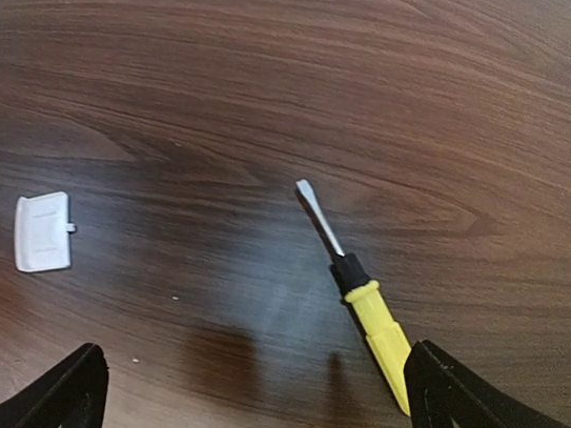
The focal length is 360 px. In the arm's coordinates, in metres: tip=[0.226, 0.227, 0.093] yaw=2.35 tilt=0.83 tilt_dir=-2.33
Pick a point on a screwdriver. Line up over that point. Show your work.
Screwdriver: pixel (385, 335)
Where the gripper would land: (263, 351)
Error right in the picture ≈ 0.062 m
Error up in the picture ≈ 0.005 m
Picture right, in the arm's axes = (cos(yaw), sin(yaw)) = (cos(2.35), sin(2.35)) = (-0.703, 0.711)
Picture up, in the arm's axes = (-sin(yaw), cos(yaw)) = (-0.711, -0.703)
Move = error right * picture right + error up * picture up = 0.062 * (-0.703, 0.711) + 0.005 * (-0.711, -0.703) = (-0.047, 0.041) m
Target = tip + move = (0.226, 0.227) + (-0.047, 0.041) = (0.179, 0.268) m
Length of the move = sqrt((-0.047)^2 + 0.041^2) = 0.062 m
Lined up to begin with (within 0.02 m)? 0.062 >= 0.02, so no
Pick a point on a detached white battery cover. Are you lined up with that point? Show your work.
Detached white battery cover: pixel (43, 227)
Where the gripper would land: (263, 351)
Error right in the picture ≈ -0.135 m
Error up in the picture ≈ 0.066 m
Picture right, in the arm's axes = (cos(yaw), sin(yaw)) = (cos(2.35), sin(2.35)) = (-0.703, 0.711)
Picture up, in the arm's axes = (-sin(yaw), cos(yaw)) = (-0.711, -0.703)
Move = error right * picture right + error up * picture up = -0.135 * (-0.703, 0.711) + 0.066 * (-0.711, -0.703) = (0.048, -0.142) m
Target = tip + move = (0.226, 0.227) + (0.048, -0.142) = (0.274, 0.085) m
Length of the move = sqrt(0.048^2 + (-0.142)^2) = 0.150 m
Lined up (within 0.02 m)? 0.150 >= 0.02, so no
